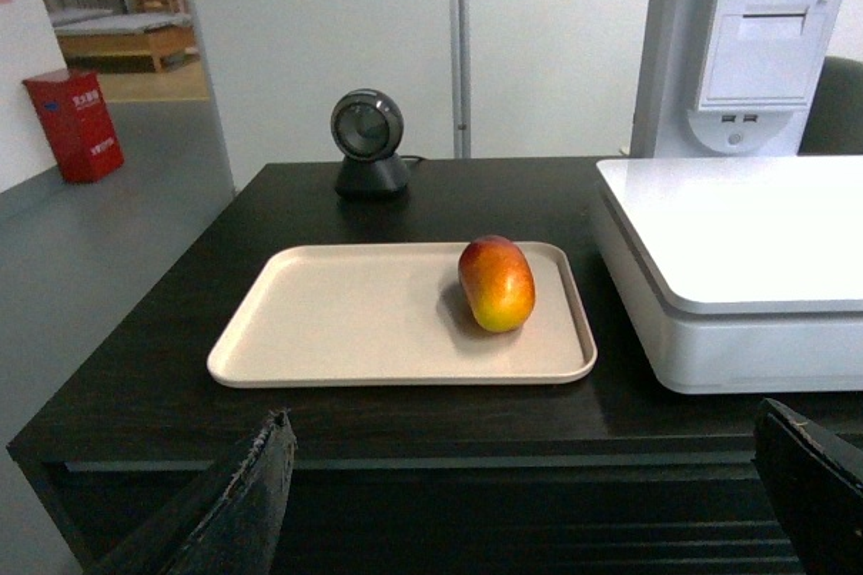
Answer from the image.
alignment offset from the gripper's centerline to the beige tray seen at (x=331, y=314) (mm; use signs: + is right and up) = (-131, -209)
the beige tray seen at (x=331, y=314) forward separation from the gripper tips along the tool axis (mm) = 356
